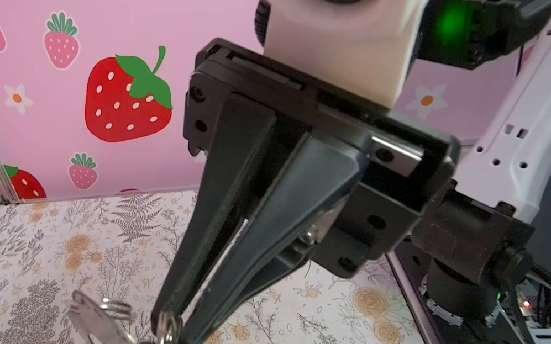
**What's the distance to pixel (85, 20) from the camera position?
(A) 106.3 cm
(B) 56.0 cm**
B

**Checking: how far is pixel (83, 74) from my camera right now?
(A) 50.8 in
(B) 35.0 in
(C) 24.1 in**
C

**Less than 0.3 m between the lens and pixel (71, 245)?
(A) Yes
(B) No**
B

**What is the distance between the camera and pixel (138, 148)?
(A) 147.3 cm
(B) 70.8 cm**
B

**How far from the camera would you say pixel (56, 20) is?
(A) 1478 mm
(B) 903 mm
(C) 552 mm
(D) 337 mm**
C

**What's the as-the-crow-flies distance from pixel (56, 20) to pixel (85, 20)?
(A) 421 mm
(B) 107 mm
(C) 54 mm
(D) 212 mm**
C

